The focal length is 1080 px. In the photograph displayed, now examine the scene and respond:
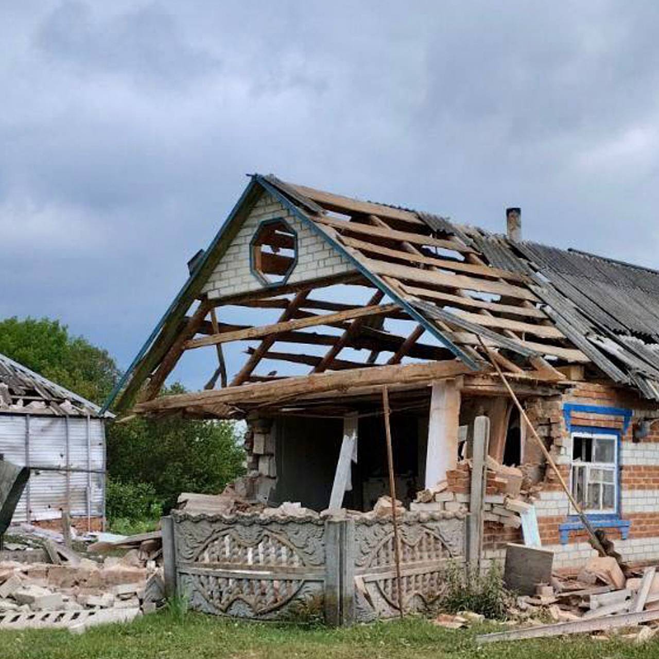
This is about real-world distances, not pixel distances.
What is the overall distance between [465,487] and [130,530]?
18131 millimetres

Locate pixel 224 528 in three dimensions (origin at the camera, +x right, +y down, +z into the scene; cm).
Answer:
(-112, 213, 1158)

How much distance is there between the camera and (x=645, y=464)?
16.4 metres

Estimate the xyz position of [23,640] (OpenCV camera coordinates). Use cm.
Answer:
(-292, 297, 1037)

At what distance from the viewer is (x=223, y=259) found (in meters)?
17.2

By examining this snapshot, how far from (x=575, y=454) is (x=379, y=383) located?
3.09 metres

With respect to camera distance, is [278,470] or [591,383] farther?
[278,470]

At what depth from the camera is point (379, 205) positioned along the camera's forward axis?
17.4m

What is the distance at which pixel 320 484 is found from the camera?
18.8 meters

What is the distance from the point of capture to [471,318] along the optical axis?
47.9ft

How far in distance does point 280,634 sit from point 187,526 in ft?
6.31

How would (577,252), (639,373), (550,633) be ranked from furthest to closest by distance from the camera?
(577,252), (639,373), (550,633)

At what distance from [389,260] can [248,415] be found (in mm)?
4065

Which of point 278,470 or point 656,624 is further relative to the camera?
point 278,470

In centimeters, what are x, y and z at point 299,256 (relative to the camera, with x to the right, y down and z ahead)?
(-43, -106, 1582)

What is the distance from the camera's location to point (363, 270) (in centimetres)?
1443

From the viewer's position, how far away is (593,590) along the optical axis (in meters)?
12.9

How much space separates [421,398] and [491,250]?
331 cm

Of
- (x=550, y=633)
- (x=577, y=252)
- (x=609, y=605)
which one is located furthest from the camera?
(x=577, y=252)

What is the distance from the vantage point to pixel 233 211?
16719 mm

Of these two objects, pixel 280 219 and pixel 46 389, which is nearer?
pixel 280 219

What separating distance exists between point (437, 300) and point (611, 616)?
5282 millimetres

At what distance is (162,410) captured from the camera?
1808 centimetres
